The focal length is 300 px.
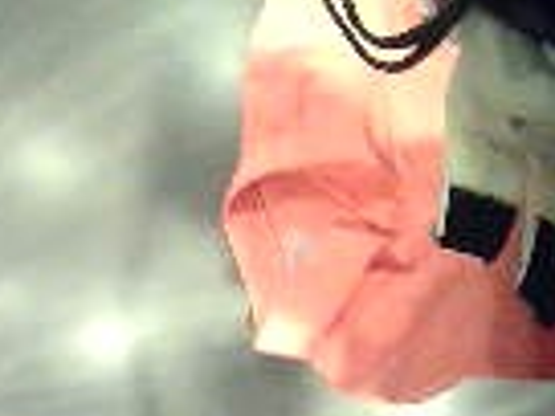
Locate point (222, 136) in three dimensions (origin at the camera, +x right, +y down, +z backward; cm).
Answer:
(-4.8, -6.8, -31.0)

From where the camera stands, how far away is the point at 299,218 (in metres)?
0.286

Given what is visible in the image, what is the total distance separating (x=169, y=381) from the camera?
0.274 m

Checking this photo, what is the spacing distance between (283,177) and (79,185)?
0.215 meters

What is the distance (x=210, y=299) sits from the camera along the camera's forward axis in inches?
11.34

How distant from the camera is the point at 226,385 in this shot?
0.276m

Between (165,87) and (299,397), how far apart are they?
33.6cm

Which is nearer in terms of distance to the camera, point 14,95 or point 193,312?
point 193,312

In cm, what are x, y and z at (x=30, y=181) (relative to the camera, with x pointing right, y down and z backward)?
(-28.1, -5.8, -30.5)

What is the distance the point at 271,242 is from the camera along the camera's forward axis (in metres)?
0.282

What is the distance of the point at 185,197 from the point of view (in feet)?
0.990

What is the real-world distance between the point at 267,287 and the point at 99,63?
306 millimetres

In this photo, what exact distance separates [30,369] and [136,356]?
174mm

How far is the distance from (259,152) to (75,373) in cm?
31.6

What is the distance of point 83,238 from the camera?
11.60 inches

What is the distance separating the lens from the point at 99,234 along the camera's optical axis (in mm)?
295

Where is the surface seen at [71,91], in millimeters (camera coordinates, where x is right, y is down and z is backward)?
(-214, -158, -321)

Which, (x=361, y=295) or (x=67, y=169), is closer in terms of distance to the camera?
(x=361, y=295)

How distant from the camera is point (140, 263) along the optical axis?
29.1cm

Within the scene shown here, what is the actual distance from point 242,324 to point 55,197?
25.6 cm
